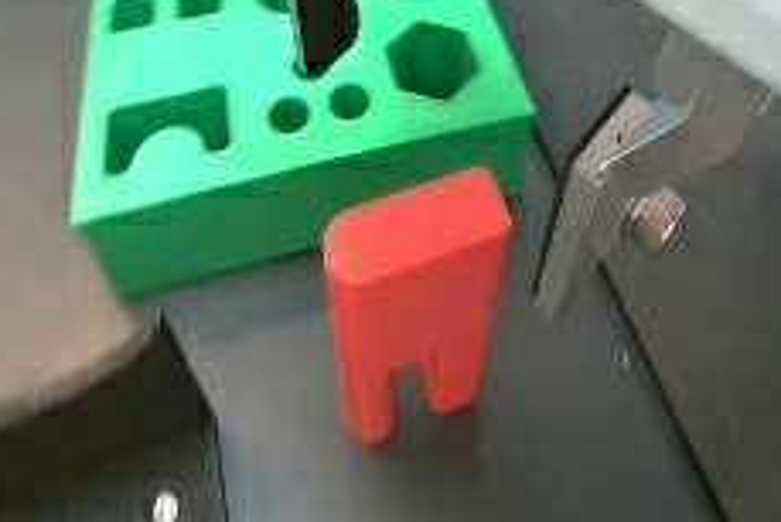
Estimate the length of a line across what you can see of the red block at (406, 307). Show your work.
Real size ≈ 6.2 cm
Edge pixels: (332, 318), (497, 295)
Size in pixels = √((497 - 332)² + (318 - 295)²) = 167 px
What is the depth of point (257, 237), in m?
0.28
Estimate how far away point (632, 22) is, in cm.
29.5
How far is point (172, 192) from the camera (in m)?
0.25
